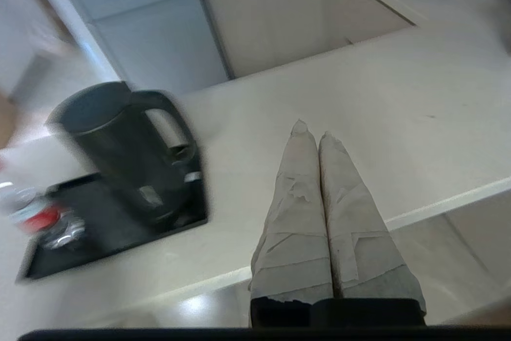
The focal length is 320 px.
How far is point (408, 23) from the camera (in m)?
1.00
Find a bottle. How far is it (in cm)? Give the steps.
Position in the image: (42, 218)
Opposite edges: (11, 221), (35, 189)
Span in pixels = √((35 - 11)² + (221 - 189)²) = 40 px
True span ≈ 6.7 cm
Depth = focal length × true span / span in pixels = 320 × 6.7 / 40 = 53.6 cm
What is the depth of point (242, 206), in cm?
58.8
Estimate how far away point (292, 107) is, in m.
0.77
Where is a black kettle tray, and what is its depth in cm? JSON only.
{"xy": [118, 232], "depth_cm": 58.9}
